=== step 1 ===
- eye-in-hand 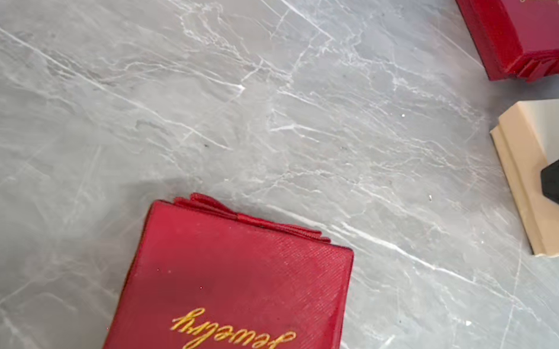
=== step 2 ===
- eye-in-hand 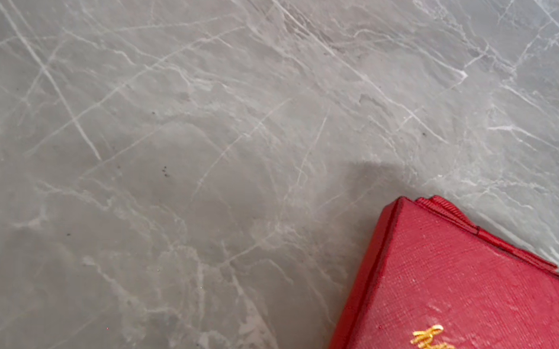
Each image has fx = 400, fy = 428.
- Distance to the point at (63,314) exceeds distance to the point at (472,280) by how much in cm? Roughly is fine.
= 3
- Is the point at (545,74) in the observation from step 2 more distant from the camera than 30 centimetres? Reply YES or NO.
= NO
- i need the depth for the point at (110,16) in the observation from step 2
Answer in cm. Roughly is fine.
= 19
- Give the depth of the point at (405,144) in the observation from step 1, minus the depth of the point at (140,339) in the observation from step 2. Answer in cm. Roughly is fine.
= 8
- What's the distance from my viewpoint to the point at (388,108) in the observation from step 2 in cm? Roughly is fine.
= 18
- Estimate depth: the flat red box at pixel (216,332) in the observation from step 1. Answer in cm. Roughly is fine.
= 16
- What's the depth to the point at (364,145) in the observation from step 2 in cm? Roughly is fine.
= 18
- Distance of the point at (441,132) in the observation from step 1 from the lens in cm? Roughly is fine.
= 25
